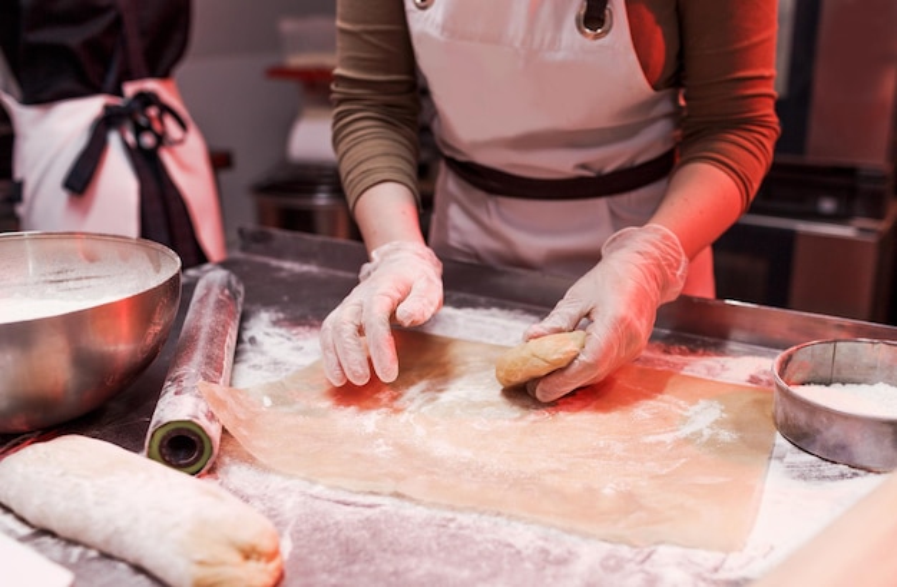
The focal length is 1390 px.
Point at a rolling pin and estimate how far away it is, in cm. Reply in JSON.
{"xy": [192, 365], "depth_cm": 129.0}
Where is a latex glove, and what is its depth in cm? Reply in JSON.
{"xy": [614, 307], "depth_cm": 133.0}
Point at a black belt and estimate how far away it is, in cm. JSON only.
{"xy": [568, 183], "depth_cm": 165.0}
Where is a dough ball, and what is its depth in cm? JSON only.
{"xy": [539, 357], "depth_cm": 129.2}
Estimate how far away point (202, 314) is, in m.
1.422
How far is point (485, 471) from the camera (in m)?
1.187
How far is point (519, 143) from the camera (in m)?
1.632
